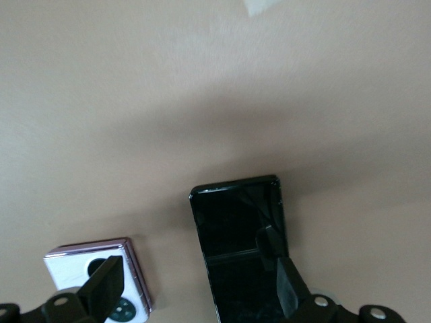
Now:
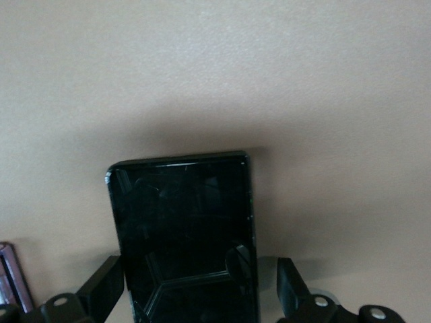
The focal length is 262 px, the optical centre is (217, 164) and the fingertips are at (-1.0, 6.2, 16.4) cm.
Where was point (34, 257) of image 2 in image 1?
[143, 246]
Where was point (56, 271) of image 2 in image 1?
[157, 255]
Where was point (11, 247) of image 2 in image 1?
[129, 240]
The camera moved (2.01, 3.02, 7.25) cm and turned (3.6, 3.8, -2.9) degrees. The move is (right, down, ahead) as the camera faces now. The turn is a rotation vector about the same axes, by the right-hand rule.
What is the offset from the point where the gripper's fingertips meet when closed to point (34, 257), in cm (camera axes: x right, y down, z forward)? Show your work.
In image 1: (143, 246)
Lens distortion: small
With the camera's turn undone = (143, 246) rotated by (-3.6, -3.8, 2.9) degrees = (117, 262)
Parallax in x = 117 - 34 = 83 px
Pixels from centre = 117 - 217 = -100 px
Depth = (focal length × move right - pixels from centre × move ahead) / parallax = (262 × 2.01 - (-100) × 7.25) / 83 = (526.62 - (-725)) / 83 = 1251.62 / 83 = 15.1 cm
Right of the camera ≈ -10.7 cm
Down from the camera ≈ 5.4 cm
From the fingertips = (right, down, depth) - fingertips = (-10.7, 5.4, 15.1) - (-1.0, 6.2, 16.4) = (-9.7, -0.8, -1.3) cm
Between the fingers? no
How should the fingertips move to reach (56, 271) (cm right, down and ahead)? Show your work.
In image 1: (157, 255)
Lens distortion: small
With the camera's turn undone = (157, 255) rotated by (-3.6, -3.8, 2.9) degrees = (132, 272)
Parallax in x = 132 - 56 = 76 px
Pixels from centre = 132 - 217 = -85 px
Depth = (focal length × move right - pixels from centre × move ahead) / parallax = (262 × 2.01 - (-85) × 7.25) / 76 = (526.62 - (-616.25)) / 76 = 1142.87 / 76 = 15.0 cm
Right of the camera = (x - centre x) × depth / focal length = (56 - 217) × 15.0 / 262 = -9.2 cm
Down from the camera = (y - centre y) × depth / focal length = (271 - 164) × 15.0 / 262 = 6.1 cm
From the fingertips = (right, down, depth) - fingertips = (-9.2, 6.1, 15.0) - (-1.0, 6.2, 16.4) = (-8.2, -0.1, -1.4) cm
Between the fingers? no
